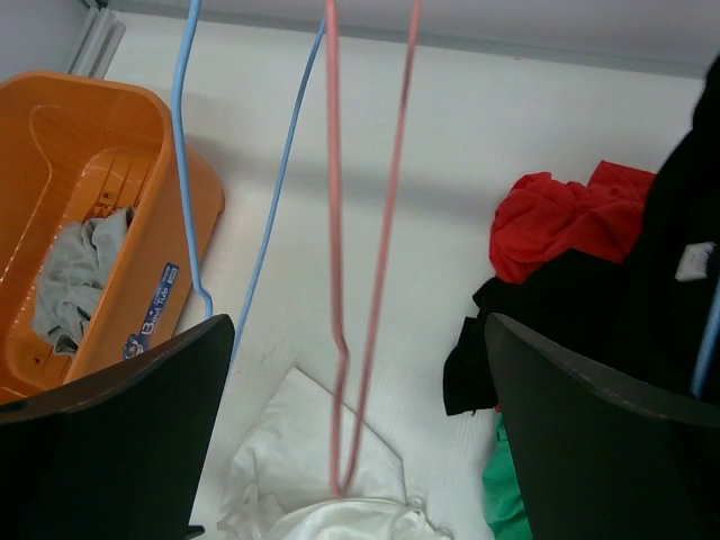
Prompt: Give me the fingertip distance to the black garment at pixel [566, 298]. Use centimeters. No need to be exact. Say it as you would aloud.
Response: Thirty-three centimetres.

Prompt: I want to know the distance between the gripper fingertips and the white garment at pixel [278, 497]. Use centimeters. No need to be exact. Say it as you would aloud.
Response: Forty-four centimetres.

